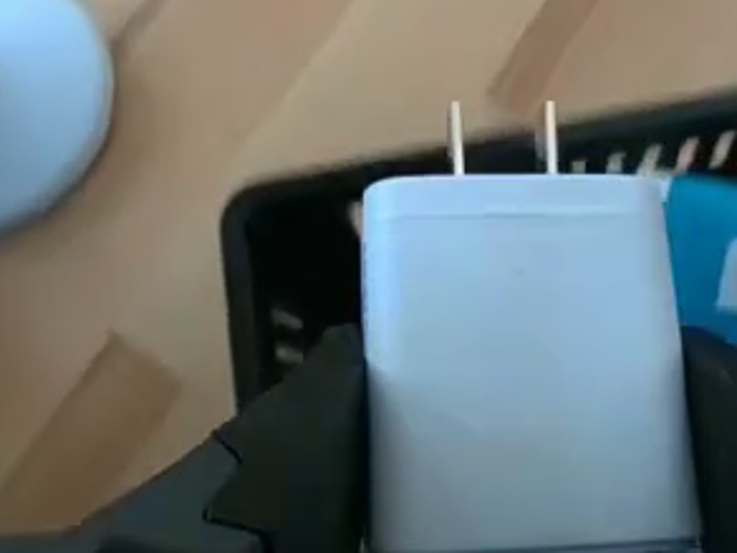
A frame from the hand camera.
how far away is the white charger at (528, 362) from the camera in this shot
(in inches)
3.6
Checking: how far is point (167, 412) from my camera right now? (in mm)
191
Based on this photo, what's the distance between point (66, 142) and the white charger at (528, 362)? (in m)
0.147
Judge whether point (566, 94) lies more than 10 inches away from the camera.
no
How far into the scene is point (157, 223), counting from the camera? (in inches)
8.0
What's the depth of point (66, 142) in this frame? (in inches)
7.9
